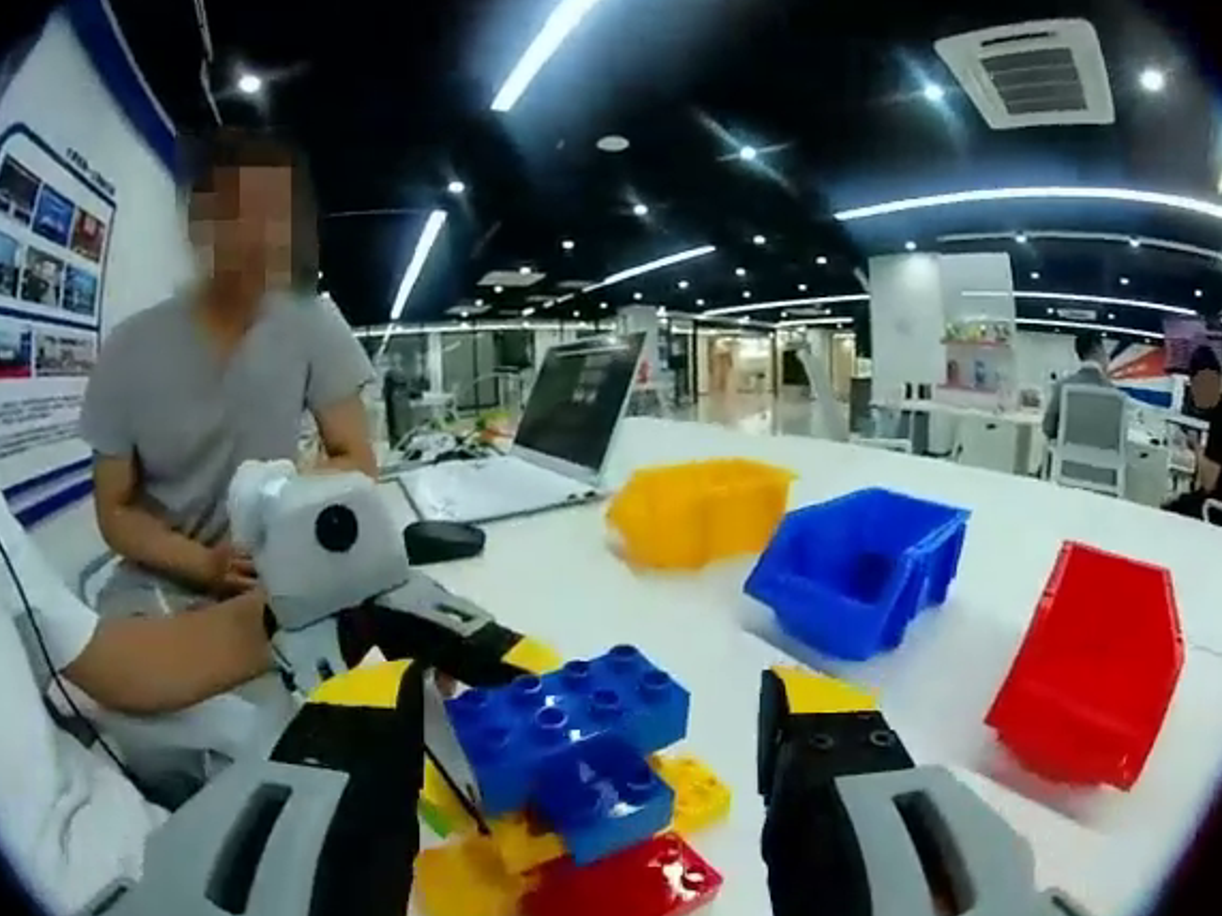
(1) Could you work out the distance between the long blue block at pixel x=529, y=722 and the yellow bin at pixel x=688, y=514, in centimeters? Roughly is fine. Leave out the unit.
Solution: 30
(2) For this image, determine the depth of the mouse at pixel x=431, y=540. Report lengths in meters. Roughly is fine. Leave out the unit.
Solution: 0.43
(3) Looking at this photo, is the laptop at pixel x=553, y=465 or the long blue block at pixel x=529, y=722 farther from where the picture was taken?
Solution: laptop
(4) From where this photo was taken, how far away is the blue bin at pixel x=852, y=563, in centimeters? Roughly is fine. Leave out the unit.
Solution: 34
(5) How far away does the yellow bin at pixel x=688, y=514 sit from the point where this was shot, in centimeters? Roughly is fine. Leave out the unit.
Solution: 39
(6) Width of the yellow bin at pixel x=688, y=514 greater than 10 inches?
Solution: nope
